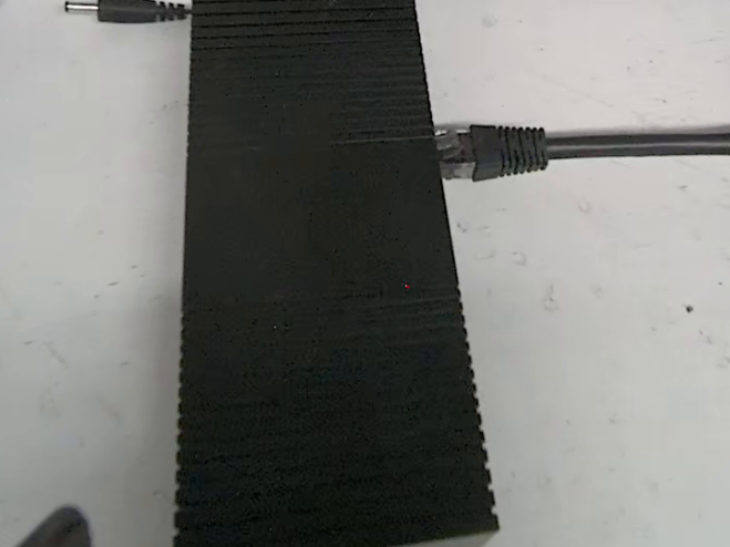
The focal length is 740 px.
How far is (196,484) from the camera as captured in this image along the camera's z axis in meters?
0.166

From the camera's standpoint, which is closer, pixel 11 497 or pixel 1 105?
pixel 11 497

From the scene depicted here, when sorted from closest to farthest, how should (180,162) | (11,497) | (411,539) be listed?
(411,539) < (11,497) < (180,162)

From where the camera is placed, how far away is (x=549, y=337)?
0.209 metres

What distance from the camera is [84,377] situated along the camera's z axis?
20.0cm

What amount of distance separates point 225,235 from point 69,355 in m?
0.051

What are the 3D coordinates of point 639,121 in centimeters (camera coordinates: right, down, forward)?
(9.0, -4.7, 23.5)

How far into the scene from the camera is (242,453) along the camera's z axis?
0.169 m

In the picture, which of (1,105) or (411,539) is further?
(1,105)

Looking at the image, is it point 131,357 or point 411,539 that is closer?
point 411,539

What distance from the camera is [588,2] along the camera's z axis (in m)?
0.251

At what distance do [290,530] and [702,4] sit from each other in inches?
8.45

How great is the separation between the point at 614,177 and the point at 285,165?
0.104 metres

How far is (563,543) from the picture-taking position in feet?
0.628

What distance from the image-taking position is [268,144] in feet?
0.638

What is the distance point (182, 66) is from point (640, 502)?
0.569 ft

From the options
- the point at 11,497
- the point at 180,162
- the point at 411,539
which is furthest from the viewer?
the point at 180,162

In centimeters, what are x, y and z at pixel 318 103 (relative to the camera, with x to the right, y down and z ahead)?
(-1.2, -4.4, 20.0)

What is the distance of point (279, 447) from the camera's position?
17.0cm

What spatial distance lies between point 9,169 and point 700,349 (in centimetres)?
20.0

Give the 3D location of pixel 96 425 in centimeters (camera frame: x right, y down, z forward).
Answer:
(-6.4, 3.2, 19.6)

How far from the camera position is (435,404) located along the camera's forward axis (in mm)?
174

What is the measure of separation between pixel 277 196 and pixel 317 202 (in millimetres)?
10
